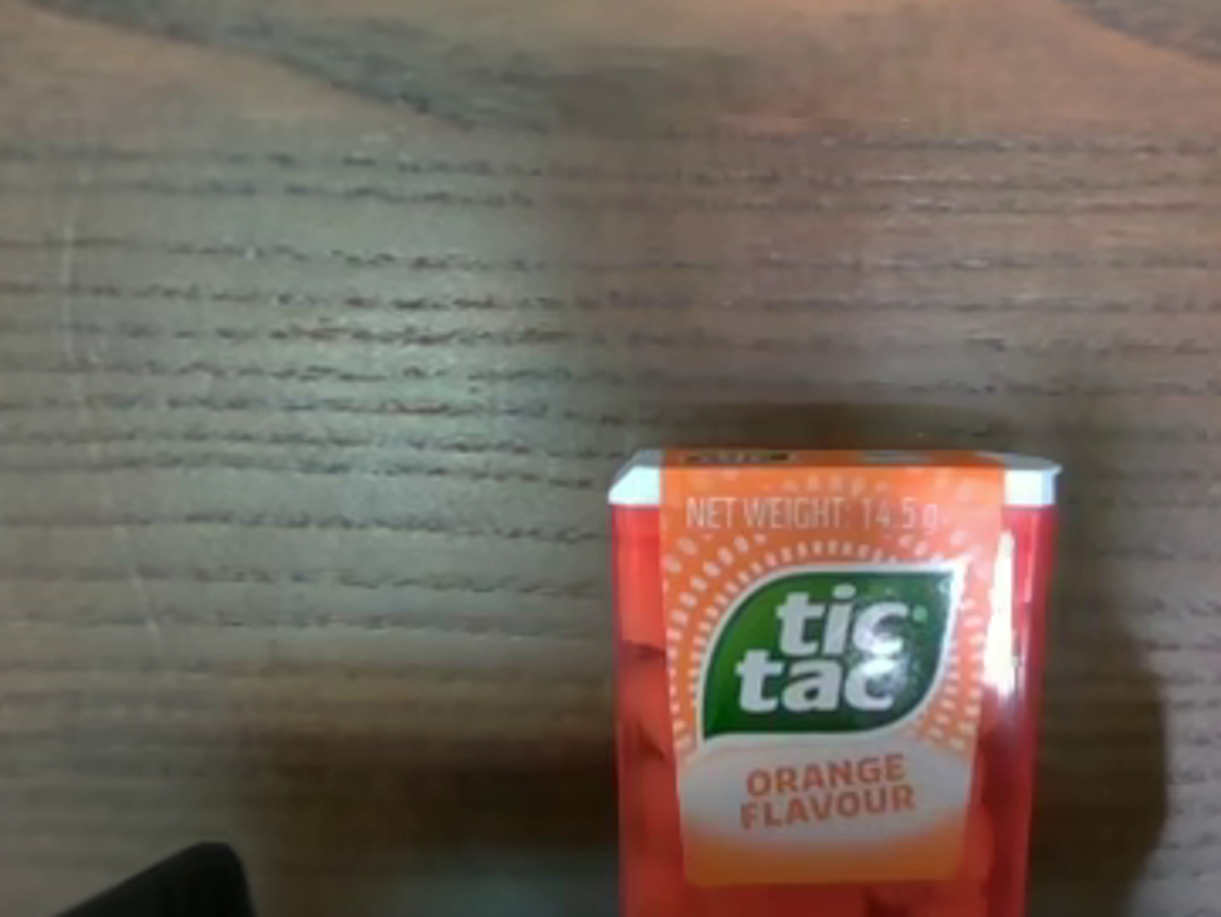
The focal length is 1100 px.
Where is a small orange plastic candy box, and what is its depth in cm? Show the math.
Pixel: (830, 573)
Edges: (620, 788), (1029, 788)
Size in pixels = 1029 − 620 = 409 px
Real size ≈ 3.6 cm
Distance = focal length × real size ÷ size in pixels = 1100 × 3.6 ÷ 409 = 9.7 cm
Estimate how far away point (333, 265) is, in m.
0.10
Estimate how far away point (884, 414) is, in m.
0.11
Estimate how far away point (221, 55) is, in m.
0.10
